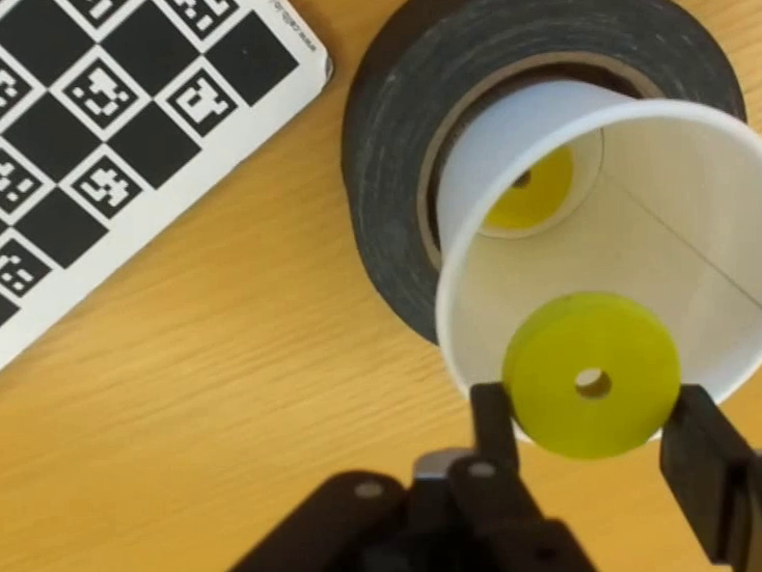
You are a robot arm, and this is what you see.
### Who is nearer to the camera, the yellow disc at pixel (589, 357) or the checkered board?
the yellow disc

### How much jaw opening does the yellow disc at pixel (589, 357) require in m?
0.034 m

